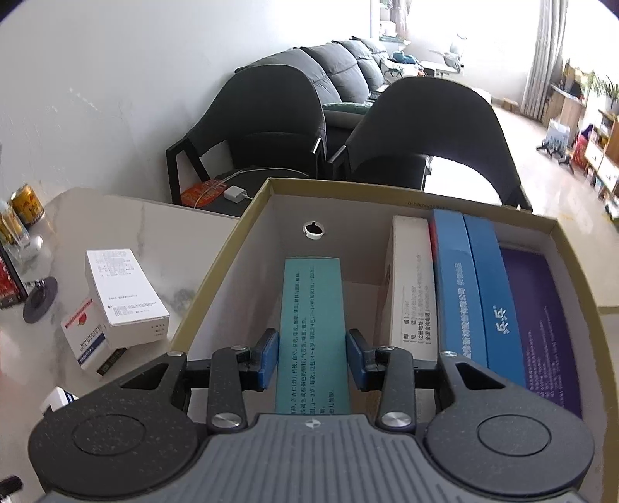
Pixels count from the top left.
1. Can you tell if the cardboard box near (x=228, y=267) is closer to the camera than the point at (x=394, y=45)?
yes
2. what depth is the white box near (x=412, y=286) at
0.160 meters
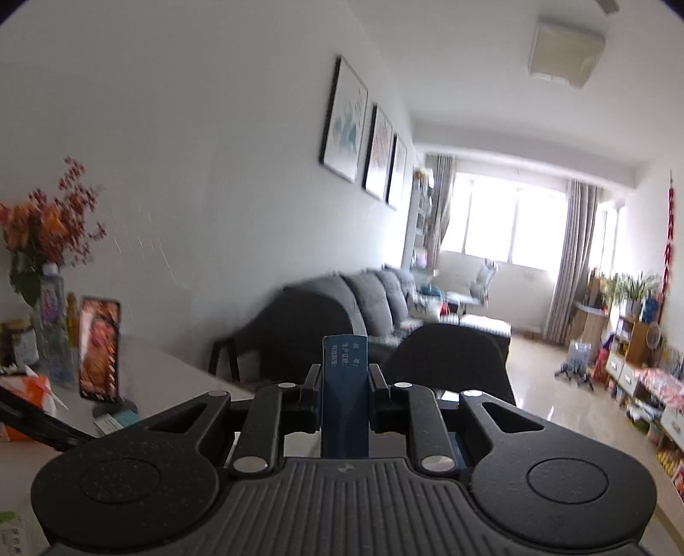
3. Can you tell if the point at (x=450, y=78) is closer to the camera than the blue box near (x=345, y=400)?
no
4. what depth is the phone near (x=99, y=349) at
0.400 meters
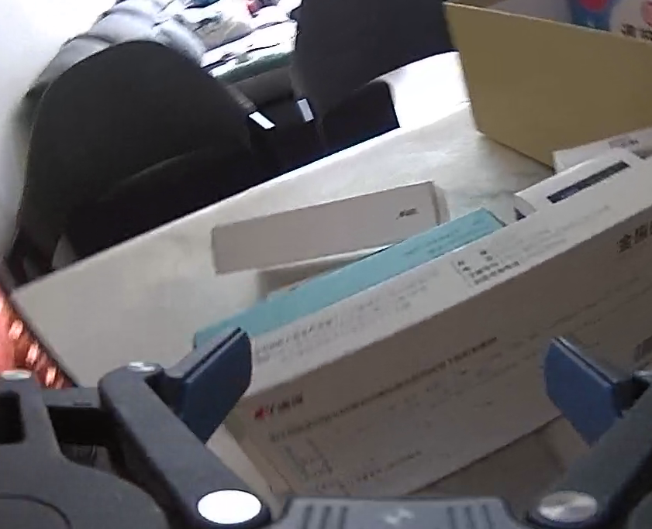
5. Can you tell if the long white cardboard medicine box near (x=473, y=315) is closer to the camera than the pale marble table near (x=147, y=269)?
yes
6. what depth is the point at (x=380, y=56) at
1.056 meters
